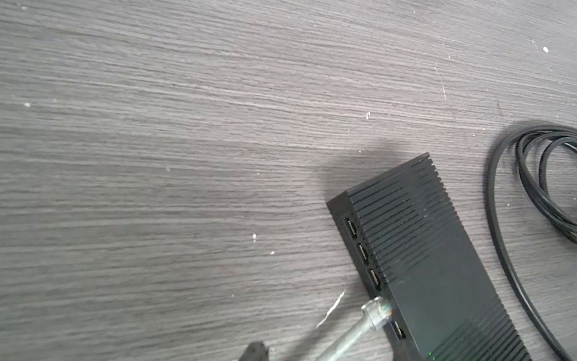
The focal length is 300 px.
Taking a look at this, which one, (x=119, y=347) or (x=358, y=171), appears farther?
(x=358, y=171)

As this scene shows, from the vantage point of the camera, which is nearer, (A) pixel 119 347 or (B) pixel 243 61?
(A) pixel 119 347

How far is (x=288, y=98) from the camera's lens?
0.201m

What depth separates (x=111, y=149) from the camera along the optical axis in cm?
16.5

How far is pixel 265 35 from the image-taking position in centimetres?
21.1

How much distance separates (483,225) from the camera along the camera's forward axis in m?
0.211

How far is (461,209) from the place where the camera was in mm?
210

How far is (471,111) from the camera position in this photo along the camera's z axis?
24.4 cm

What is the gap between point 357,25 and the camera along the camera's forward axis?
238mm

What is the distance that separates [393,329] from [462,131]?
0.162 meters

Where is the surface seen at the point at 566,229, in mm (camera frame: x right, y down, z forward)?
(220, 36, 212)

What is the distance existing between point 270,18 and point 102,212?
0.154 m

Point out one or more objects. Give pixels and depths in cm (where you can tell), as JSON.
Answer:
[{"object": "black cable coil", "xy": [560, 191]}, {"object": "black ribbed switch", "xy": [437, 293], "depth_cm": 15.5}, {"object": "clear plug", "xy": [376, 307]}]

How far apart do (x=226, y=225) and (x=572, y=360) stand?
0.843 ft

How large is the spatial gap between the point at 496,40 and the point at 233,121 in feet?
0.923

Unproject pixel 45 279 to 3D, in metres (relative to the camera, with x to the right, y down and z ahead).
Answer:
(-0.101, 0.039, 0.142)

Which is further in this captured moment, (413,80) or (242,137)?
(413,80)

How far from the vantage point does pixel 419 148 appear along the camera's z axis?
217mm
